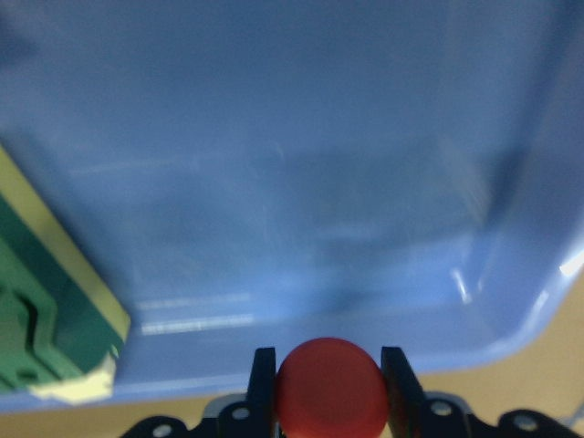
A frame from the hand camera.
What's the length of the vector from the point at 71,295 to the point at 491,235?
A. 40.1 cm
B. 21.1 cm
B
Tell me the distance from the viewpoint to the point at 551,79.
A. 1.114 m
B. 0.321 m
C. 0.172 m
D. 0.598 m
C
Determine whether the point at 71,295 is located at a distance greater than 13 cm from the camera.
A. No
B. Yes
B
